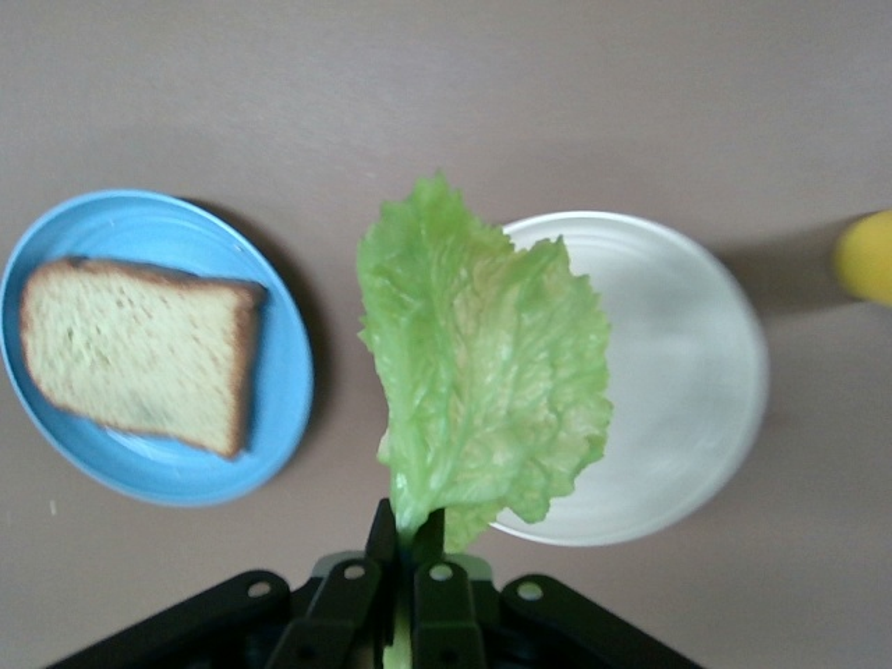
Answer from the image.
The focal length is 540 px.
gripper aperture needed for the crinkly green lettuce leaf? 2.5 inches wide.
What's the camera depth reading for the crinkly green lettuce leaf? Approximately 5.6 inches.
